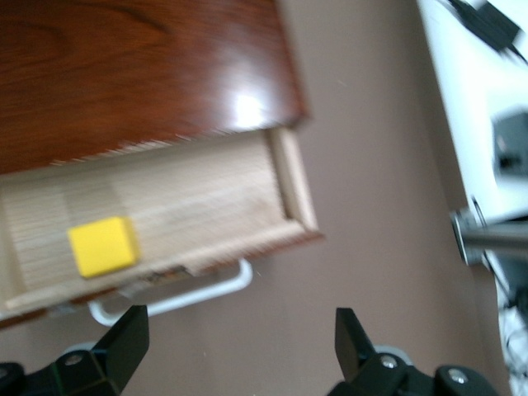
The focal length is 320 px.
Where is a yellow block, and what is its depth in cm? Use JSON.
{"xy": [105, 247], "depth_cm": 32.3}
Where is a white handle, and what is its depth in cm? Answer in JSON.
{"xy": [228, 286], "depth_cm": 36.6}
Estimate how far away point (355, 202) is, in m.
0.541
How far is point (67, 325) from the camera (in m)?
0.447
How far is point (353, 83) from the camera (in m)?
0.556
